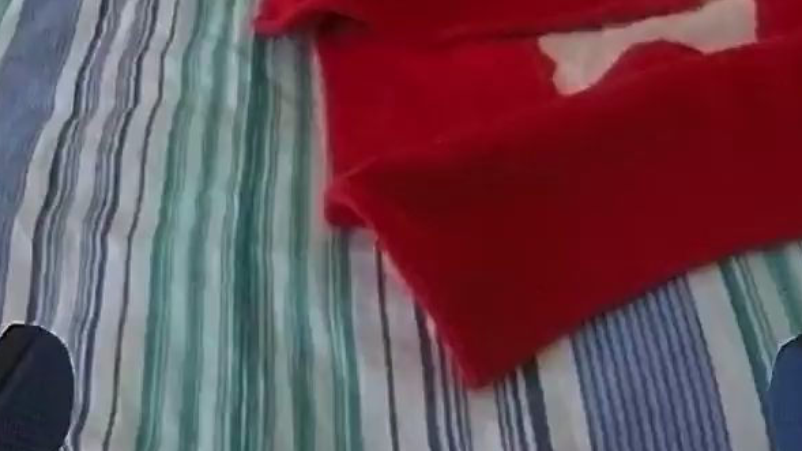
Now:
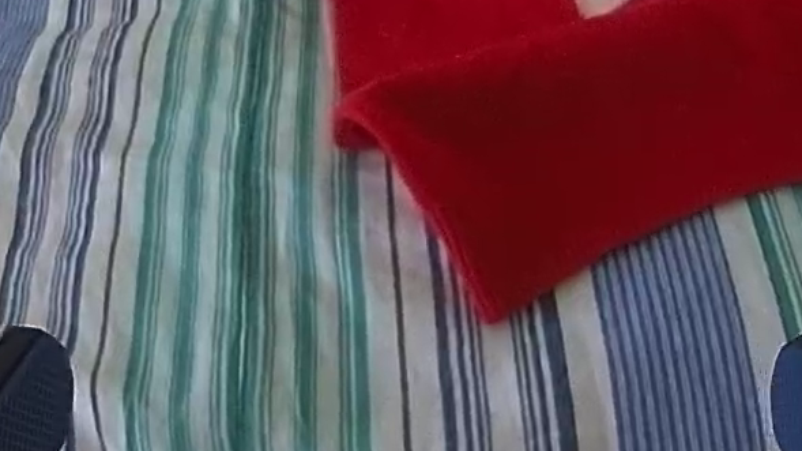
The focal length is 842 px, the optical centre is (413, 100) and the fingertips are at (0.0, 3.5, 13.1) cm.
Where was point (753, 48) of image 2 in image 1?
[727, 115]
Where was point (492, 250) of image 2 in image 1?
[476, 321]
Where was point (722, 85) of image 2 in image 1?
[696, 153]
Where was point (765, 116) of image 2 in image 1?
[741, 180]
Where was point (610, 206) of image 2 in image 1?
[589, 275]
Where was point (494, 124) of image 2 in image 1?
[480, 201]
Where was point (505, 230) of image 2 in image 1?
[489, 302]
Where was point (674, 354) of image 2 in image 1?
[651, 414]
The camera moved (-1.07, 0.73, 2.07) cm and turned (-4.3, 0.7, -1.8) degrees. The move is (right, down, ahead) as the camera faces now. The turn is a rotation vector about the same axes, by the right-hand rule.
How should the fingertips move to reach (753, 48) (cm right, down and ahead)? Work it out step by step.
Same point in image 1: (727, 115)
Lens distortion: too large to triangulate
Estimated depth ≈ 33.3 cm
Right of the camera ≈ 14.3 cm
Down from the camera ≈ -2.2 cm
Offset = (right, down, depth) - fingertips = (14.3, -2.2, 33.3) - (0.0, 3.5, 13.1) = (14.3, -5.7, 20.2) cm
If I closed now, would that point be between the fingertips? no
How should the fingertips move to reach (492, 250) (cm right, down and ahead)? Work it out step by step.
Same point in image 1: (476, 321)
Lens distortion: small
Without the rotation = (476, 321) rotated by (4.3, -0.7, 1.8) degrees = (459, 256)
Parallax in x = 459 - 492 = -33 px
Pixels from centre = 459 - 413 = 46 px
Depth = (focal length · move right - pixels from centre · move ahead) / parallax = (842 · (-1.07) - 46 · 2.07) / (-33) = (-900.94 - 95.22) / (-33) = -996.16 / (-33) = 30.2 cm
Right of the camera = (x - centre x) · depth / focal length = (492 - 413) · 30.2 / 842 = 2.8 cm
Down from the camera = (y - centre y) · depth / focal length = (250 - 100) · 30.2 / 842 = 5.4 cm
Offset = (right, down, depth) - fingertips = (2.8, 5.4, 30.2) - (0.0, 3.5, 13.1) = (2.8, 1.9, 17.1) cm
If I closed now, would that point be between the fingertips? no
